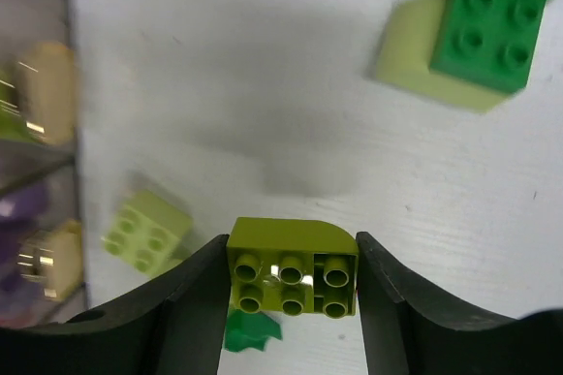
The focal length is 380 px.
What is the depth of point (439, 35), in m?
0.133
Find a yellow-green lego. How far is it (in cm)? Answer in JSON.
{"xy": [294, 266], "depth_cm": 12.9}
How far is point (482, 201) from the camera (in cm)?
18.6
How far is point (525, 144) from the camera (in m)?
0.174
